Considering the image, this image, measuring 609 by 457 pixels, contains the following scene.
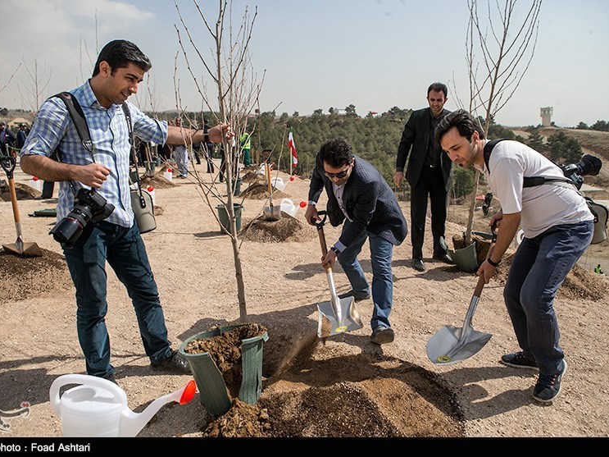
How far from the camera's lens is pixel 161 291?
465cm

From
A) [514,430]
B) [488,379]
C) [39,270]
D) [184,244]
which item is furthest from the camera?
[184,244]

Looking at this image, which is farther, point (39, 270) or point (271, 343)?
point (39, 270)

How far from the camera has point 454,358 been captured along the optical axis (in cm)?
281

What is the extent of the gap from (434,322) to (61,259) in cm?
385

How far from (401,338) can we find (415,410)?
1.10 meters

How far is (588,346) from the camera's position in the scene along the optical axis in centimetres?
335

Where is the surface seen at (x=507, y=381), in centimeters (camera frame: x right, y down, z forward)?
(131, 99, 290)

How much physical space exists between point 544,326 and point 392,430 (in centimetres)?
104

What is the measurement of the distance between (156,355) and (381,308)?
1.60 meters

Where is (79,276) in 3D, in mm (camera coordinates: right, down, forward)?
(-1246, 268, 2543)

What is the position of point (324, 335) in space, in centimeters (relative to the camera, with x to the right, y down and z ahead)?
(15, 81, 345)

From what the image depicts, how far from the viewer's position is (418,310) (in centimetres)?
408

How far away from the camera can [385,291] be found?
11.0ft

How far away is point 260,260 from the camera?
227 inches

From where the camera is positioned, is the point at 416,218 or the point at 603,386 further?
the point at 416,218

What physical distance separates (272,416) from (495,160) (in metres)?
1.79

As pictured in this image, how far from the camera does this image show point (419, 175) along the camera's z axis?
4.96 m

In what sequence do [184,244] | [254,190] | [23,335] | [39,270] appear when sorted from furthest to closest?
[254,190] > [184,244] > [39,270] > [23,335]

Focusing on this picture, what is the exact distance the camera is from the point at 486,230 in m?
16.6

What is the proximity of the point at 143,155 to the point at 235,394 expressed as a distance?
57.5 ft

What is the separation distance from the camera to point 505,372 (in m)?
3.02

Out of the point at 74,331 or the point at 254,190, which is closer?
the point at 74,331
